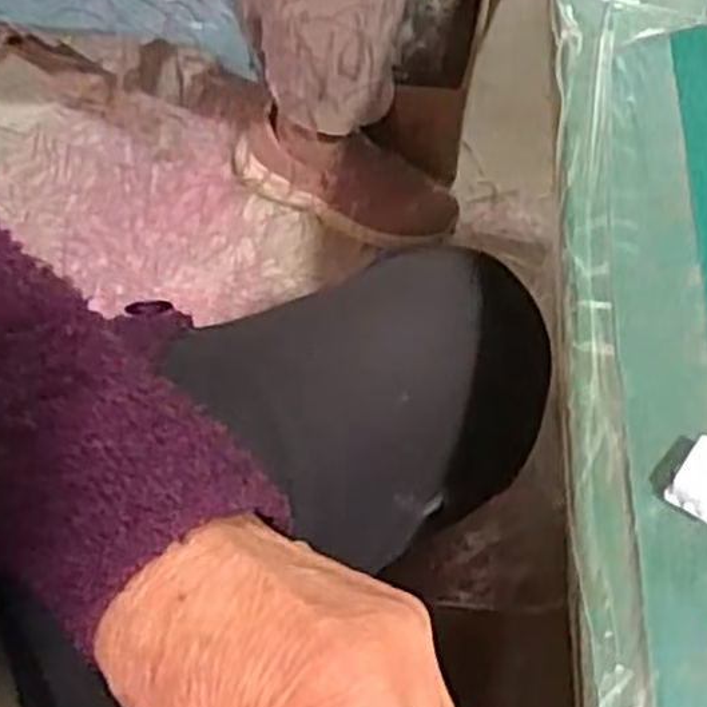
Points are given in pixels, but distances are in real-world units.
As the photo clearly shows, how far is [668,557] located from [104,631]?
204 mm

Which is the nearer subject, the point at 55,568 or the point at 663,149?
the point at 55,568

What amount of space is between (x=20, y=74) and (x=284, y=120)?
38.1cm

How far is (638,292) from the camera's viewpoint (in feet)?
1.315

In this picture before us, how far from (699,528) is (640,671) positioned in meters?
0.058

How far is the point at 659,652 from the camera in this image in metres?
0.331

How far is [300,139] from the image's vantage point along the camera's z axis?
39.29 inches

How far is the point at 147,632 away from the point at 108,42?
103.6cm

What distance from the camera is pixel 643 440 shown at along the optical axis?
0.366 m

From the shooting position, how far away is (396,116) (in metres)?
1.062

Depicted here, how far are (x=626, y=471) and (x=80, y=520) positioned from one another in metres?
0.206

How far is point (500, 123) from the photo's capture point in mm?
1165

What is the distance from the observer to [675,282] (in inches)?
15.69

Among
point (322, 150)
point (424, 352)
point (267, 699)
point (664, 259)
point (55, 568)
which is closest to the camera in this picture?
point (267, 699)

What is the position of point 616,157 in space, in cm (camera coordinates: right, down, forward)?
(11.9, -8.9, 42.4)

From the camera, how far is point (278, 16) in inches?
31.20

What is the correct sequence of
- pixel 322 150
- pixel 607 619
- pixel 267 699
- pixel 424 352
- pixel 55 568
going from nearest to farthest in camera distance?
pixel 267 699 → pixel 55 568 → pixel 607 619 → pixel 424 352 → pixel 322 150

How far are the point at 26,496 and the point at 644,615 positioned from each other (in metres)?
0.212

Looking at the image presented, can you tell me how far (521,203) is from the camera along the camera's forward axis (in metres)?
1.097

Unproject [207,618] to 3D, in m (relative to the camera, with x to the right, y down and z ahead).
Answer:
(-0.035, 0.064, 0.233)

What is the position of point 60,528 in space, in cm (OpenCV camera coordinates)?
(-7.6, 4.6, 25.3)

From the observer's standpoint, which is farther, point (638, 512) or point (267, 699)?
point (638, 512)
